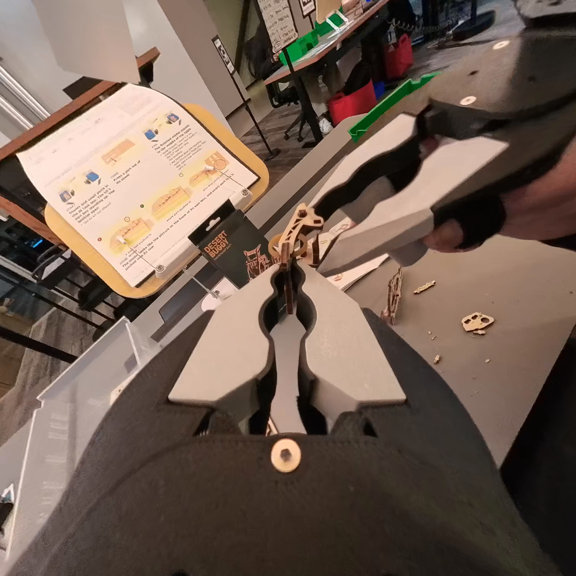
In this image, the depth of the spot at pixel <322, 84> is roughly 2.73 m.
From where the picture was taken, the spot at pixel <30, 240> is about 3.20 m away.
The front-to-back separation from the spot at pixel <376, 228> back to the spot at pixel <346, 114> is 2.47 m.
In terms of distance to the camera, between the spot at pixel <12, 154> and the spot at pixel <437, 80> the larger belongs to the spot at pixel <12, 154>.
